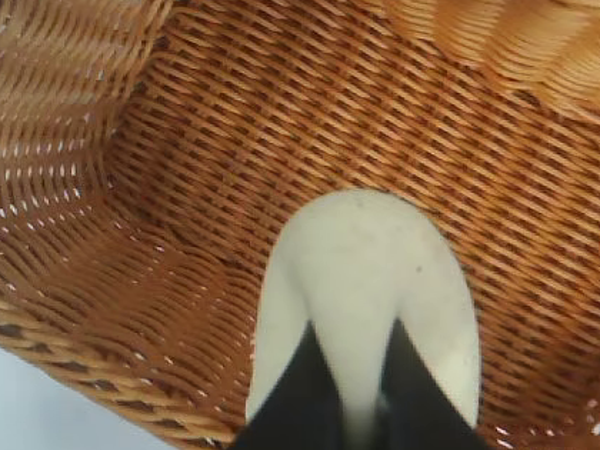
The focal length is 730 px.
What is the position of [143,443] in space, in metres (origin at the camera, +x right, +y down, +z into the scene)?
(-0.063, 0.088, 0.312)

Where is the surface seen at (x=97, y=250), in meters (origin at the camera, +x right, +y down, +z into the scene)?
(-0.075, 0.009, 0.281)

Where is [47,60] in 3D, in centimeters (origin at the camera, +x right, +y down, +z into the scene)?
(-8.7, -5.7, 26.0)

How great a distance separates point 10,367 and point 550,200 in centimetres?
22.9

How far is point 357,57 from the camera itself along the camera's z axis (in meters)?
0.28

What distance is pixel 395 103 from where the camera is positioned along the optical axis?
11.04 inches

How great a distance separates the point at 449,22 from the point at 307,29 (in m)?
0.06

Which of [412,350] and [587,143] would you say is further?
[587,143]

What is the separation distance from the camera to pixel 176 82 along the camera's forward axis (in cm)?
29.2

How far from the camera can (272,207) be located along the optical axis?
291mm

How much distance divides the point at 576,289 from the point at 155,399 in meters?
0.16

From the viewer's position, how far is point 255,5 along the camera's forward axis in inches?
11.12

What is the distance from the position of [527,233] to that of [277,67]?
116 mm

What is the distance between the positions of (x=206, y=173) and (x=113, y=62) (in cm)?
5.5

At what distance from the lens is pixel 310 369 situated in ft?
0.33

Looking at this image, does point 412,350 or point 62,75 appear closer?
point 412,350

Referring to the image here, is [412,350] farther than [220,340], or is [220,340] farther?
[220,340]

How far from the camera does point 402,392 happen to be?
9.4 centimetres

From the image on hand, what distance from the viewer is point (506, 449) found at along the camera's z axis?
0.28 metres

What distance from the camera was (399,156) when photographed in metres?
0.28

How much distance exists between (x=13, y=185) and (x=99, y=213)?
0.04m
